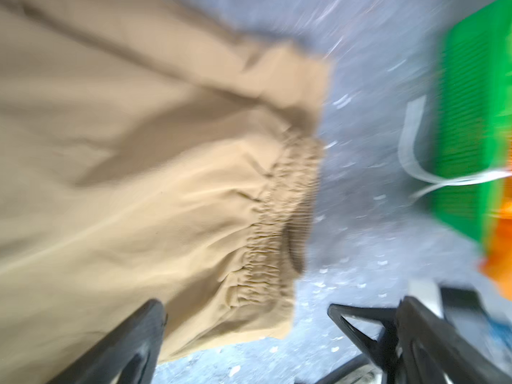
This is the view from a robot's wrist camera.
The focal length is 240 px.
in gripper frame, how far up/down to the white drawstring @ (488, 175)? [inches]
Down: 1.8 inches
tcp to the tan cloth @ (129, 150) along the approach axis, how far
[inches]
Approx. 4.4 inches
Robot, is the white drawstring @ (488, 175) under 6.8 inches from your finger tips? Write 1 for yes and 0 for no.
0
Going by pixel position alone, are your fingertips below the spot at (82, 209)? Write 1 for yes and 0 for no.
1
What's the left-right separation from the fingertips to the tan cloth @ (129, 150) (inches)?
Left: 4.4 inches
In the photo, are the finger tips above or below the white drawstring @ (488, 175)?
Below
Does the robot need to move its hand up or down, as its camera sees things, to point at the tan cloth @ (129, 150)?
Up
